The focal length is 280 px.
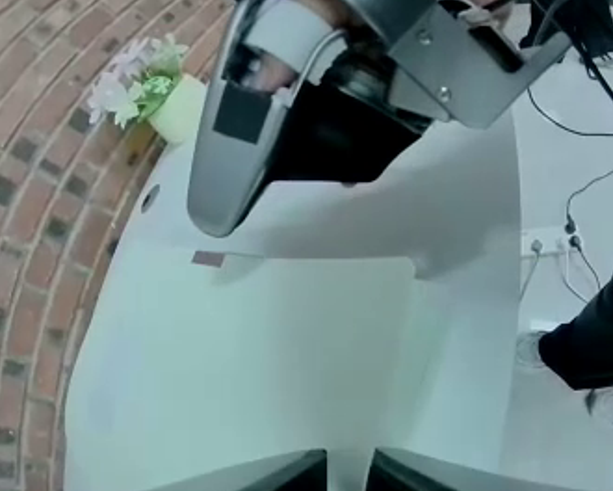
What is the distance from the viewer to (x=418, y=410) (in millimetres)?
129

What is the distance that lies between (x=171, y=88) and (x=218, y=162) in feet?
1.51

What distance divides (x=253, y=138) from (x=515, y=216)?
0.16 meters

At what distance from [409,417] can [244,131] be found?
0.16 meters

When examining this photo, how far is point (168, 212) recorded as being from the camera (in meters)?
0.42

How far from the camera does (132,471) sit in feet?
0.71

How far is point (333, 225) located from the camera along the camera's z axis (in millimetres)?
228

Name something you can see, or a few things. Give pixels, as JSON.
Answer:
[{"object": "folder", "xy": [259, 356]}]

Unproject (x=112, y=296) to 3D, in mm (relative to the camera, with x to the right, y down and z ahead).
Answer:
(-322, 70, 422)

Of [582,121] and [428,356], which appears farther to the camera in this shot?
[582,121]

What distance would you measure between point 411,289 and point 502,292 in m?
0.06

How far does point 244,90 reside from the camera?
0.10 m

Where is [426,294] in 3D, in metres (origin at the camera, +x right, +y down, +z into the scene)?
(0.073, 0.029, 0.160)

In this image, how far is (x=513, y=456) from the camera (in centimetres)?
49.2

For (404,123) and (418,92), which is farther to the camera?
(404,123)

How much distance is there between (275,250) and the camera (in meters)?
0.25

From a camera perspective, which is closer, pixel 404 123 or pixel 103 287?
pixel 404 123

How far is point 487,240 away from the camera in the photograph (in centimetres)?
15.6
